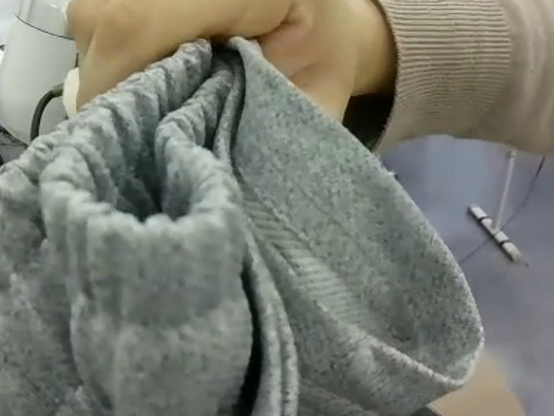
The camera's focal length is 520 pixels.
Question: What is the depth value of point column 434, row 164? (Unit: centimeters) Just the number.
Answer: 316.1

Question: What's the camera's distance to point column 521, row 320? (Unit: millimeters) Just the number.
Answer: 1917

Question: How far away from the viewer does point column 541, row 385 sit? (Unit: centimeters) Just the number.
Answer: 162.5

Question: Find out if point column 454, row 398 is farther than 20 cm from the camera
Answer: yes

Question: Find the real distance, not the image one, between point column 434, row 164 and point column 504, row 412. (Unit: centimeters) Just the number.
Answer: 274.0

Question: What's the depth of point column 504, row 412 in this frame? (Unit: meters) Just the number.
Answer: 0.564

